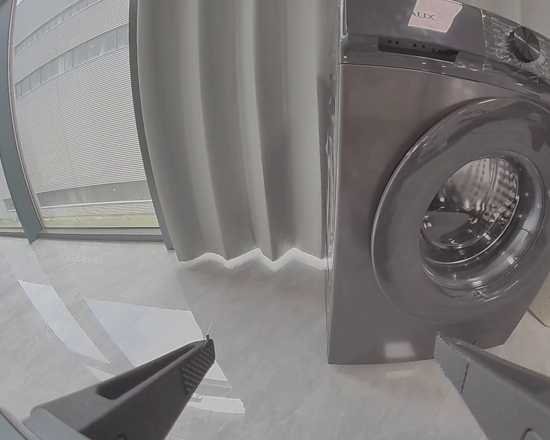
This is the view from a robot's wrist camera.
For point column 263, row 337 and point column 325, row 401, which is farther from the camera?
Answer: point column 263, row 337
Is point column 325, row 432 nearer the camera than the white pleated curtain at column 246, row 56, or is it the reverse?
Answer: point column 325, row 432
Distance of the white pleated curtain at column 246, row 56 relative to point column 325, row 432? I need it in centimeters.
Answer: 110.0 centimetres
Which is at less depth: point column 153, row 193 or point column 262, row 40?
Answer: point column 262, row 40
Measure how far point column 153, row 193 and point column 384, row 429 are from each other. I need it in centimeters.
Answer: 122.1 centimetres
Tell me the distance from the viewpoint to point column 203, row 110. I need it in centimeters.
Answer: 79.6 centimetres
